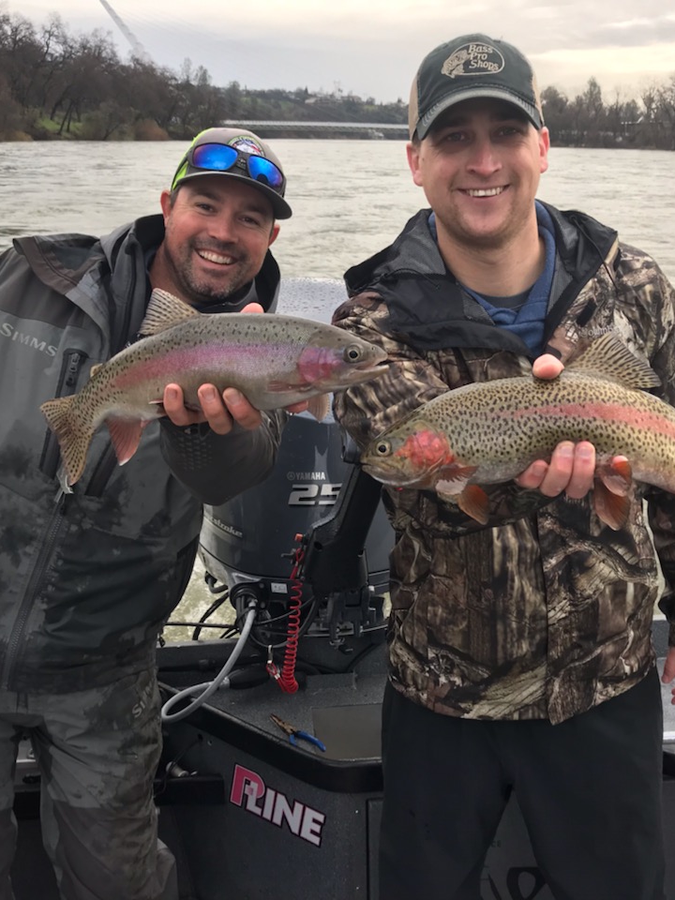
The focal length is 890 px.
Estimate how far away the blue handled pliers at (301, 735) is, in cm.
320.5
